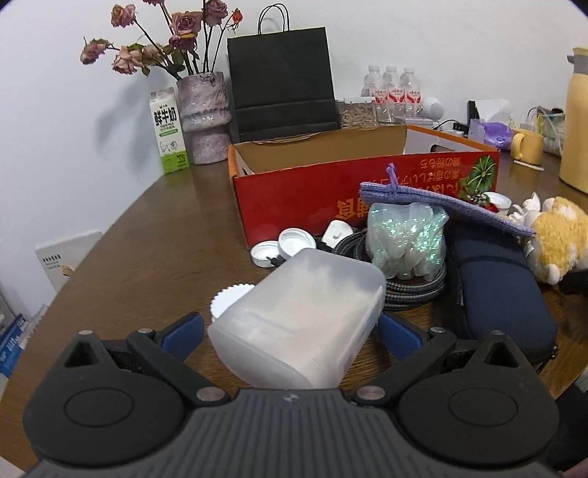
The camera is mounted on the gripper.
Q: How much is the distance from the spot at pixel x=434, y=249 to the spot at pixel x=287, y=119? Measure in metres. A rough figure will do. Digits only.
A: 0.58
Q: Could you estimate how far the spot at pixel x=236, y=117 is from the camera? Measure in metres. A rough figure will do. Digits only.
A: 0.63
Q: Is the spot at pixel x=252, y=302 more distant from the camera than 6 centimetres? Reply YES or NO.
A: YES.
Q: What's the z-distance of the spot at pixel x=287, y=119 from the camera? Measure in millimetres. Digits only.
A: 645
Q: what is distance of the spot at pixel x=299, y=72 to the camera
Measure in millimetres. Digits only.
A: 591
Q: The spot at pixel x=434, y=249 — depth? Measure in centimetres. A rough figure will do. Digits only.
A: 17
